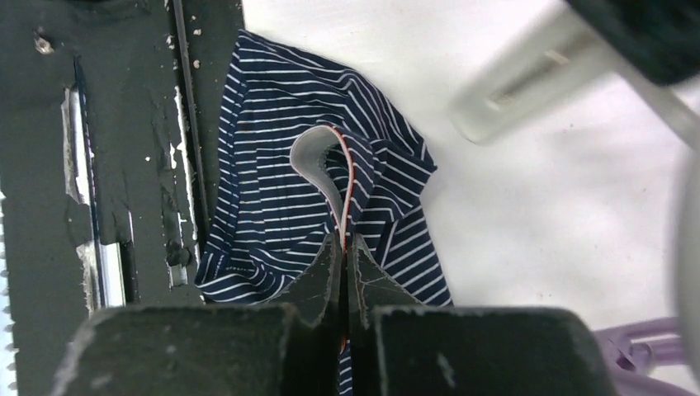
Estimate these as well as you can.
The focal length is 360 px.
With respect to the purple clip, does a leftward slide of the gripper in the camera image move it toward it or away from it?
away from it
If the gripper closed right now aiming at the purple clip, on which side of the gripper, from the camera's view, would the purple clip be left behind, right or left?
right
